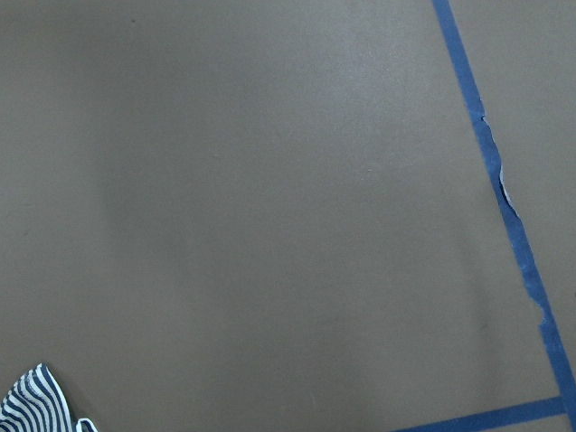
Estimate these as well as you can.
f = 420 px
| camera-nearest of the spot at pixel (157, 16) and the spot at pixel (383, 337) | the spot at pixel (383, 337) |
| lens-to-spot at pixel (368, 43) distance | 29 cm |
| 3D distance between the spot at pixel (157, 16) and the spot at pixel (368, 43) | 16 cm |
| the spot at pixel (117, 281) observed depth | 29 cm |
